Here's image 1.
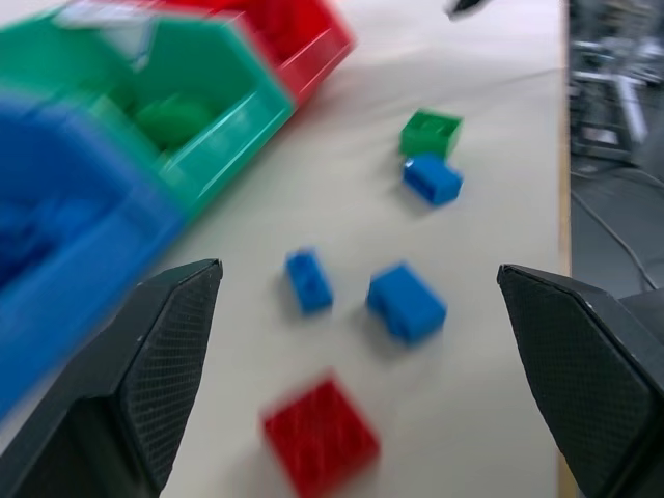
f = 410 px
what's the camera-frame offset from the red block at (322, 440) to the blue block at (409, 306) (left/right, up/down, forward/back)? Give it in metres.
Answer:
0.037 metres right, then 0.039 metres up, then 0.044 metres forward
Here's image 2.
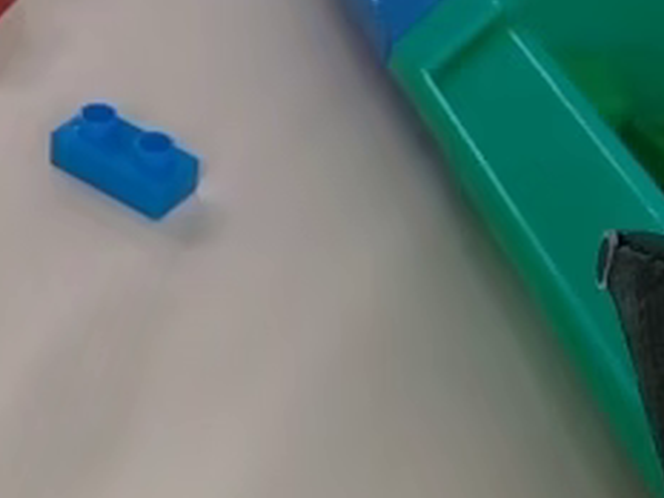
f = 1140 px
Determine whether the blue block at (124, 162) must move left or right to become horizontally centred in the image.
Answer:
Right
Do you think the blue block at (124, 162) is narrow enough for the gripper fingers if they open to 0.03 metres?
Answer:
Yes
